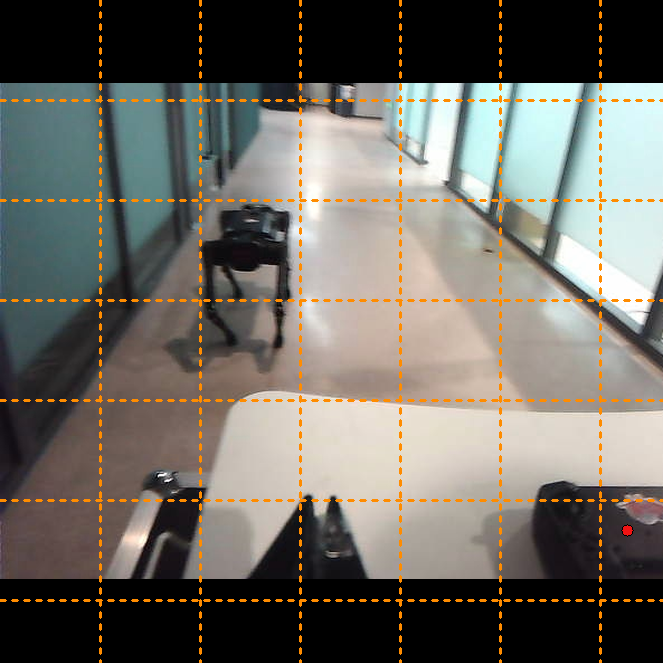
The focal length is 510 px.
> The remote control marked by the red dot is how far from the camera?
approx. 424 millimeters
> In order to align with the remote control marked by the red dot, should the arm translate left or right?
right
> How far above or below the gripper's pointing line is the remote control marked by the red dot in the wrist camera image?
285 millimeters down
